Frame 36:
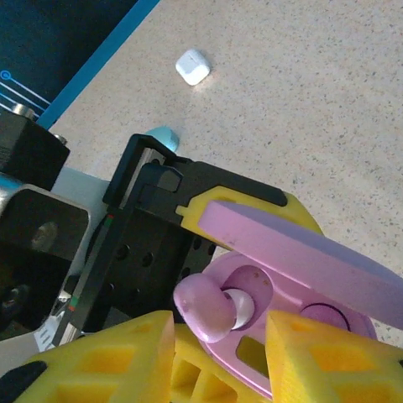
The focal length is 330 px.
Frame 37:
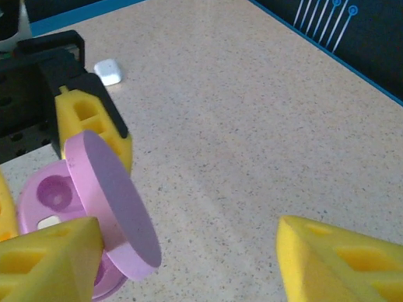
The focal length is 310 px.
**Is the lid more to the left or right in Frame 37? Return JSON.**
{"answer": "left"}

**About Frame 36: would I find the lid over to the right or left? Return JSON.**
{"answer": "right"}

